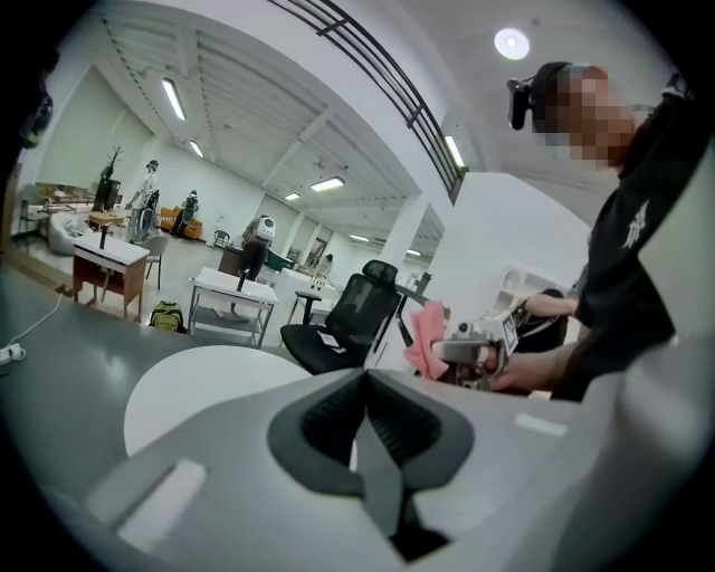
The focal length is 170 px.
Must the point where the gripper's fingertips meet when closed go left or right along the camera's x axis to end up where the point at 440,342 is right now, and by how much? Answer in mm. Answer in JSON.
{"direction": "right", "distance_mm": 96}

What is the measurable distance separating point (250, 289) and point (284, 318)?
1.776 metres

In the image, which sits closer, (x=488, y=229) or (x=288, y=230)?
(x=488, y=229)

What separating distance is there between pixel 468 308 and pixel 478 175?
8.286 feet

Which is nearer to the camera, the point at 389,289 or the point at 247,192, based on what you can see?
the point at 389,289

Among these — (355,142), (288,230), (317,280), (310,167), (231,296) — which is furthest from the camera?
(288,230)

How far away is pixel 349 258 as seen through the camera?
6.133 metres

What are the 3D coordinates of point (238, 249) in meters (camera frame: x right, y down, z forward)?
(-2.400, -0.679, 2.827)

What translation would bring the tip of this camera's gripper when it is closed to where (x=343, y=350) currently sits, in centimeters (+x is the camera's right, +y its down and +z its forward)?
(-14.6, 45.2, 112.7)

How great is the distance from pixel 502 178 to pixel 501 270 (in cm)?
177.9

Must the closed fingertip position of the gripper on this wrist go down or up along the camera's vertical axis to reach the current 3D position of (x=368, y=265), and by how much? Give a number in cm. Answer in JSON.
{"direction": "up", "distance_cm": 23.1}

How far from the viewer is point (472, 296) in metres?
2.136

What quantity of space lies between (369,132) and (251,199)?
209.26 inches

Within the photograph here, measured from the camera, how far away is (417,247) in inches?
191.45

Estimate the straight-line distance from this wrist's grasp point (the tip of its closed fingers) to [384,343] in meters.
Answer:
1.391

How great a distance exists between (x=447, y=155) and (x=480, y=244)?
69.71 inches

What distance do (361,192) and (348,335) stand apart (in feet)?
10.826

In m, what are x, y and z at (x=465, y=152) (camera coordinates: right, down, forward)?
(2.762, -3.527, 3.380)

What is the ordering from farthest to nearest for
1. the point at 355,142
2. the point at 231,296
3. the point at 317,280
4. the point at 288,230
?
the point at 288,230, the point at 317,280, the point at 355,142, the point at 231,296

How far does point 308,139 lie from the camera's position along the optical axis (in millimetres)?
2143

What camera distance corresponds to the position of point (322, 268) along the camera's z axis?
483.8cm

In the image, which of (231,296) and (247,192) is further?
(247,192)

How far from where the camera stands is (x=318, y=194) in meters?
4.575

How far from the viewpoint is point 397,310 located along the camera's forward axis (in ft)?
4.698

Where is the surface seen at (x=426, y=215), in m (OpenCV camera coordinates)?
(1.116, -1.203, 2.690)

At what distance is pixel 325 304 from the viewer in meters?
2.015

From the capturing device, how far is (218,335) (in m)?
1.436
